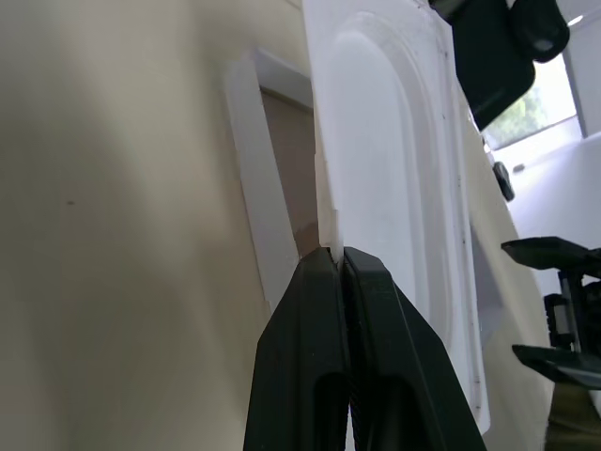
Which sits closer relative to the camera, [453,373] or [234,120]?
[453,373]

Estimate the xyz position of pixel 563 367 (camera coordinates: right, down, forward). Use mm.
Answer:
(141, 75, 197)

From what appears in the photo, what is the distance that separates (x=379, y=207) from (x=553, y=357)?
0.142m

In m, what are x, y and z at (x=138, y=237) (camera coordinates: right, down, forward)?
(-0.052, 0.003, 0.118)

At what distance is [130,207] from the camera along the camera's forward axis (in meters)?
0.120

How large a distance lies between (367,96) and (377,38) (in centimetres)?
2.8

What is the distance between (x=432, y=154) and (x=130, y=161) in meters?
0.129

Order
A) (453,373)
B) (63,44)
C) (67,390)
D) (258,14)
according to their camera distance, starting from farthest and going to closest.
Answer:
(258,14), (63,44), (67,390), (453,373)

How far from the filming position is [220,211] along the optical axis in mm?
148

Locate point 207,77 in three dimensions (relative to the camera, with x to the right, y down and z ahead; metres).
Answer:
(-0.043, -0.069, 0.168)

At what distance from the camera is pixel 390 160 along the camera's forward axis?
0.159 m

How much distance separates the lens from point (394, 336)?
0.211ft

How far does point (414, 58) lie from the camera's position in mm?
166

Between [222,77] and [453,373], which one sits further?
[222,77]

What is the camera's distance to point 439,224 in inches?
6.74

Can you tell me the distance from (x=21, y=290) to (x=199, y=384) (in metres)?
0.057

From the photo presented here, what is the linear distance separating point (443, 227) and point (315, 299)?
0.120 m

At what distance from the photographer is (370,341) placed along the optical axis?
0.064m

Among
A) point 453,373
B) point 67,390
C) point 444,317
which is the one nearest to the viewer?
point 453,373

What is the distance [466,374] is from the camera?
16.8cm

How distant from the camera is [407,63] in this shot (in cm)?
16.5

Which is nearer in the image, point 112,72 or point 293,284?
point 293,284

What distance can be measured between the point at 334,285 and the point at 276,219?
0.095 metres
